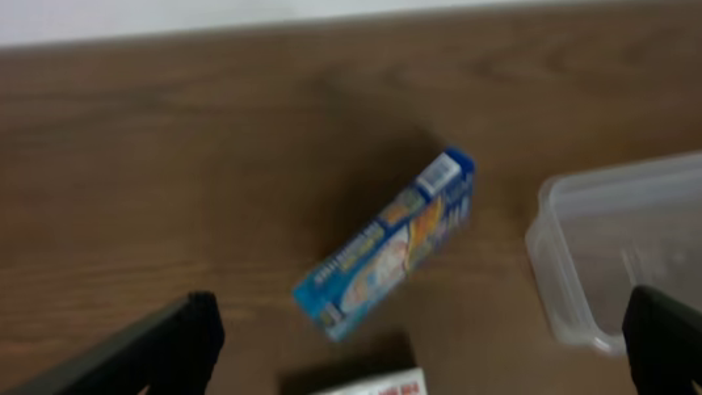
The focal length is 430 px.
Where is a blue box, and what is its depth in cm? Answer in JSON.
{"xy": [340, 290], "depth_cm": 29.5}
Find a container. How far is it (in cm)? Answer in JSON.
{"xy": [688, 225], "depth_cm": 43.2}
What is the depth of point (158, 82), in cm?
49.1
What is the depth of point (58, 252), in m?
0.397
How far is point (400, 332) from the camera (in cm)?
37.6
